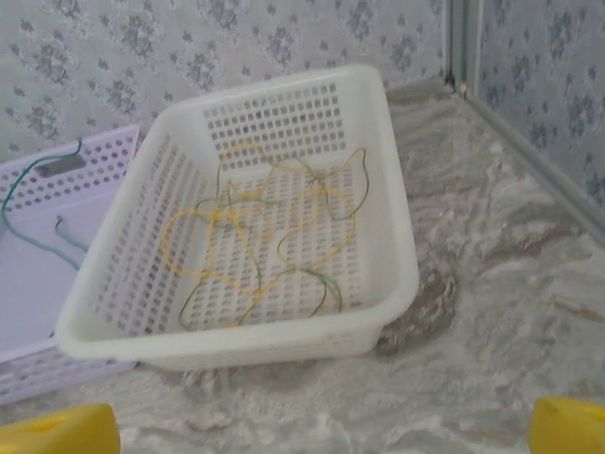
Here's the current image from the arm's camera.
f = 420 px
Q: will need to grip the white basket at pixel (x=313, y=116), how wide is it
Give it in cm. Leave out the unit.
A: 26.3
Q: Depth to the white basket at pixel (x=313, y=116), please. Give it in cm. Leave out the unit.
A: 50.8
